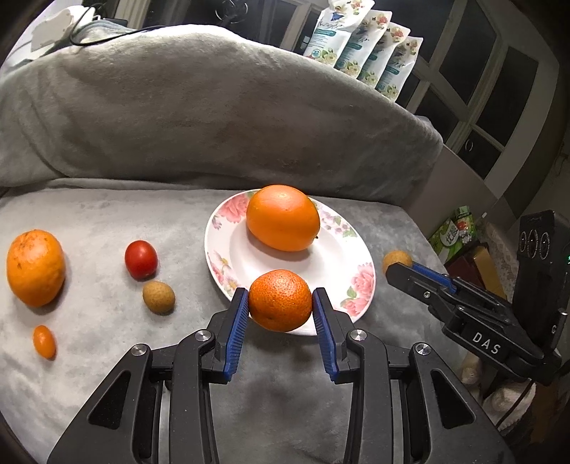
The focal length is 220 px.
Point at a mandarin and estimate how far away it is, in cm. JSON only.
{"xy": [280, 300], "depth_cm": 10.8}
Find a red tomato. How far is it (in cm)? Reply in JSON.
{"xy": [141, 259], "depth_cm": 15.7}
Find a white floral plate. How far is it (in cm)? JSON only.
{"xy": [356, 264], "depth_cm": 23.6}
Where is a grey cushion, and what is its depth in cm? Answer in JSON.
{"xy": [214, 118], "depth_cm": 20.8}
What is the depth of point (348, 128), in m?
0.276
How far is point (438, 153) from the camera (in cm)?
34.7
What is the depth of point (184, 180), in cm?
26.7
